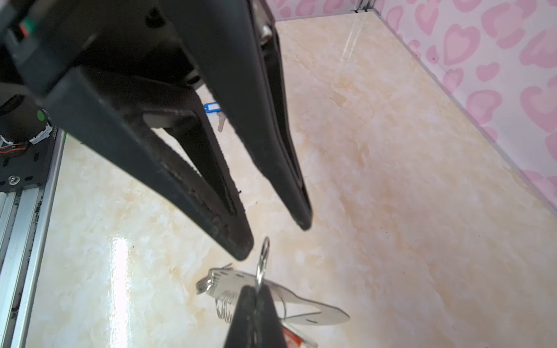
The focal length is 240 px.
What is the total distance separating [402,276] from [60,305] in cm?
41.2

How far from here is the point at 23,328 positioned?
0.810 feet

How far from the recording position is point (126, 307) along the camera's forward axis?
271 millimetres

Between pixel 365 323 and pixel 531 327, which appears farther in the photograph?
pixel 531 327

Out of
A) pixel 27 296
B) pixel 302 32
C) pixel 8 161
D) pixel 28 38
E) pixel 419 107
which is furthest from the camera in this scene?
pixel 302 32

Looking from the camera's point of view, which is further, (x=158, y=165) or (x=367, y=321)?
(x=367, y=321)

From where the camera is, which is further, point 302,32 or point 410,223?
point 302,32

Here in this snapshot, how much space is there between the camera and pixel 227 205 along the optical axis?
0.101 meters

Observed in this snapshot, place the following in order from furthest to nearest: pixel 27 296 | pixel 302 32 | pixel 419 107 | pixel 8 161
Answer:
1. pixel 302 32
2. pixel 419 107
3. pixel 8 161
4. pixel 27 296

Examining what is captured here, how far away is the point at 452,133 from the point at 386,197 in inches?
7.70

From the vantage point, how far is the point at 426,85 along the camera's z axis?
1.709 ft

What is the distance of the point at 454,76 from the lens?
528 millimetres

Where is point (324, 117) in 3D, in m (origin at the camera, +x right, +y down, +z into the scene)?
(0.080, -0.097, 0.447)

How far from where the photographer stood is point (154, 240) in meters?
0.309

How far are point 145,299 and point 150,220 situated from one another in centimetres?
9.1

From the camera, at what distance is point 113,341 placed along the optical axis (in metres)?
0.255

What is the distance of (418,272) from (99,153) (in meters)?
0.374

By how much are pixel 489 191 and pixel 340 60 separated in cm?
33.9

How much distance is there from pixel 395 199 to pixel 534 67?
0.297 m

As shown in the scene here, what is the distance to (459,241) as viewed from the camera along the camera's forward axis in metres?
0.365

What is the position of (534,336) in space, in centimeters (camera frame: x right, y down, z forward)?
(29.2, 17.3, 32.1)

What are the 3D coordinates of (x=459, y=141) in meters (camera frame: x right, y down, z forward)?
(0.311, -0.054, 0.456)

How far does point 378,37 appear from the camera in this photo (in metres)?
0.591
